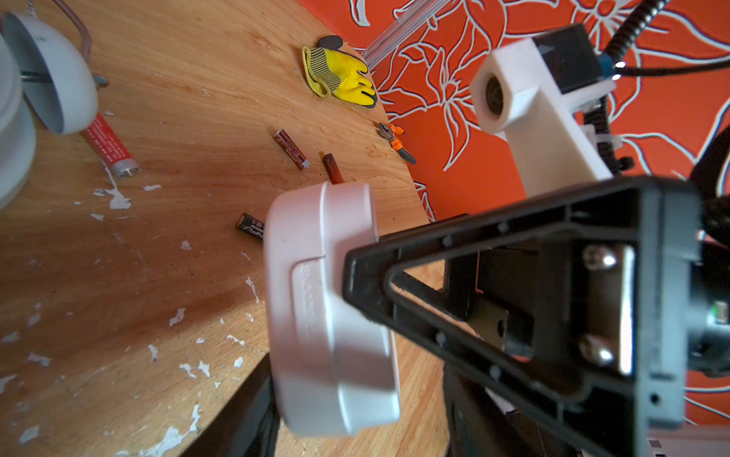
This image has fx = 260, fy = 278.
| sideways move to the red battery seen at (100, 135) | left: 161mm |
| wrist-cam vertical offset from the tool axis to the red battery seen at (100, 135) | up: 62mm |
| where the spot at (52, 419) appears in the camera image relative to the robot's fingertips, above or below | below |
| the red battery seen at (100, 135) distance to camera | 152mm |
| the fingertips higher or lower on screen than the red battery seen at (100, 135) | lower |
